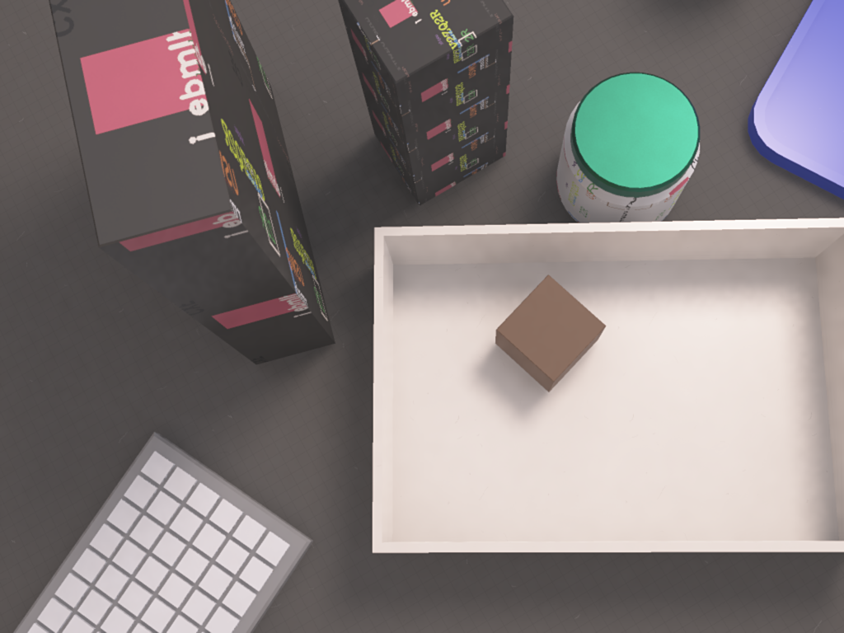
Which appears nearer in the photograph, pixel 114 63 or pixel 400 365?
pixel 114 63

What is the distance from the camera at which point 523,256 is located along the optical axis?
699 millimetres

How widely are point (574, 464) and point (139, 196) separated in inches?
14.54

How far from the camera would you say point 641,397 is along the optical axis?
69.0cm

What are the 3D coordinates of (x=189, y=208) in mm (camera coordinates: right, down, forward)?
(-95, -44, 421)

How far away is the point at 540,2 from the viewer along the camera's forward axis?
0.757 m

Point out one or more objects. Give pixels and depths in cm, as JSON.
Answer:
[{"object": "cube", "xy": [548, 333], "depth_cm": 65.3}, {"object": "box", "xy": [434, 84], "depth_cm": 55.9}]

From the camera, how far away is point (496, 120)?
2.166 ft

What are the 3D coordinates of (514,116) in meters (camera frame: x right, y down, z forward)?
(0.067, -0.143, 0.740)

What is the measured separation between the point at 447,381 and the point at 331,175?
17.1cm

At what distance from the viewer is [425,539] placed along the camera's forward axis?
26.75 inches

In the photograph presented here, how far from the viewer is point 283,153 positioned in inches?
27.79

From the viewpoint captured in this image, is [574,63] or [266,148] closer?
[266,148]

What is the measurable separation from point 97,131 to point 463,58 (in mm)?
206

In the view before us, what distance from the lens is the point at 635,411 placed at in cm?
68.9

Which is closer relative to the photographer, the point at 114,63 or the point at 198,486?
the point at 114,63

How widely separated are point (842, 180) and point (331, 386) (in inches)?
14.74

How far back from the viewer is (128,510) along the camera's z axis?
2.233 ft
